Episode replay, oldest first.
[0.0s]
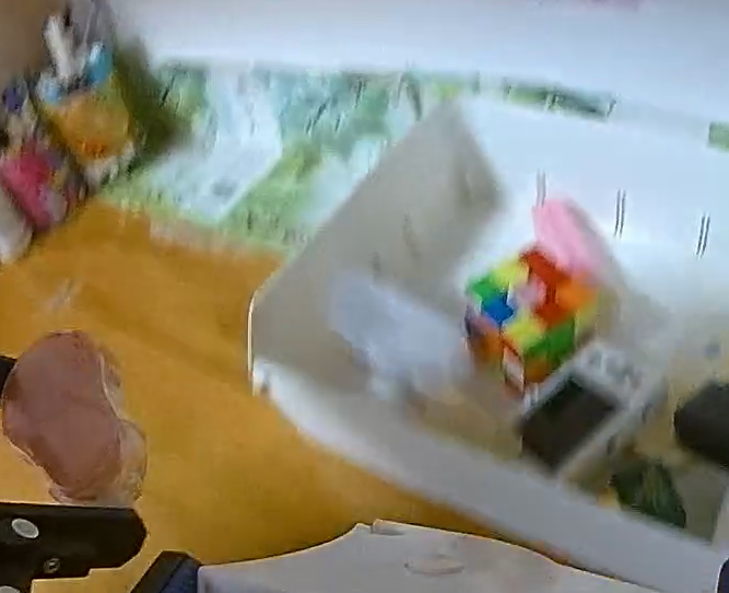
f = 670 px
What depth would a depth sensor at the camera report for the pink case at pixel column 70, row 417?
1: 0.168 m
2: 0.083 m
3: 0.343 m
1
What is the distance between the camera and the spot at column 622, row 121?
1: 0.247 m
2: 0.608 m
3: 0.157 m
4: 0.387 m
4
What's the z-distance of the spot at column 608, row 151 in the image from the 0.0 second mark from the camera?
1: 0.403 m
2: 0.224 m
1
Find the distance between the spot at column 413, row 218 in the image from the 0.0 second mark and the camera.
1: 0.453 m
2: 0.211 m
1
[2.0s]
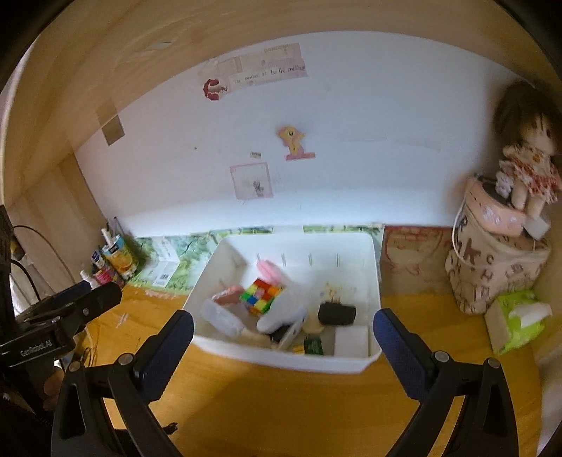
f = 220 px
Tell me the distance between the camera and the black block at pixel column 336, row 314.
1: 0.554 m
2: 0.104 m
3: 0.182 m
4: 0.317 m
4
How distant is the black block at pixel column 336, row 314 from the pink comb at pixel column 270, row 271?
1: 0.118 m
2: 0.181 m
2
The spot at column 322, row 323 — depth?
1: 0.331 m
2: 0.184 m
1
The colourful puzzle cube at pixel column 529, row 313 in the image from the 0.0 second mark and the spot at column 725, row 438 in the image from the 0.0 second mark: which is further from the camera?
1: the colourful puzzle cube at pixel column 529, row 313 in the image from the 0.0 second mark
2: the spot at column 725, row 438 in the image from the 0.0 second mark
1
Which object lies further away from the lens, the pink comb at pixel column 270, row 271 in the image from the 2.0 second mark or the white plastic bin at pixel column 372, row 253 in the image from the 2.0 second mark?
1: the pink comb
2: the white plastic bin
1
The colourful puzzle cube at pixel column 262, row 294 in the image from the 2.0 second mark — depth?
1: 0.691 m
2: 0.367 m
2
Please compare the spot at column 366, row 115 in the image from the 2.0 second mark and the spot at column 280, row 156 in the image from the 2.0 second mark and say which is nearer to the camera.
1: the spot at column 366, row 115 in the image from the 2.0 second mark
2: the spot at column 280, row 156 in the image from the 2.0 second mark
1
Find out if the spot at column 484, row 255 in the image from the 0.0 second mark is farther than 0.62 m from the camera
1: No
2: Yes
1
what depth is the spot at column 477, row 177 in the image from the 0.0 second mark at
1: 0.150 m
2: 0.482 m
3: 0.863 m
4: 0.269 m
2
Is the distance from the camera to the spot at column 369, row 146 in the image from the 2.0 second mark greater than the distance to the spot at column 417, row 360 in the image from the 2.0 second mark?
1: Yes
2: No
1
